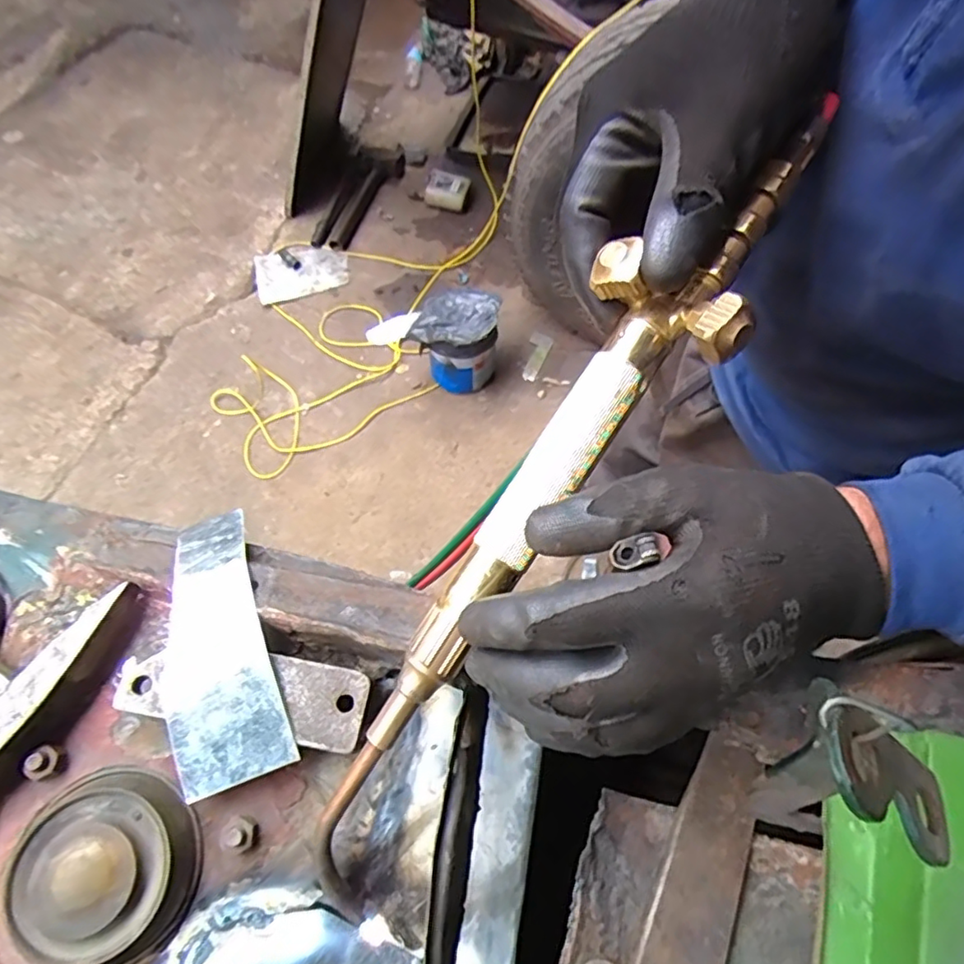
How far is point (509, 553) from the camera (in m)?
0.239
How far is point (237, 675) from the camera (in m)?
0.287
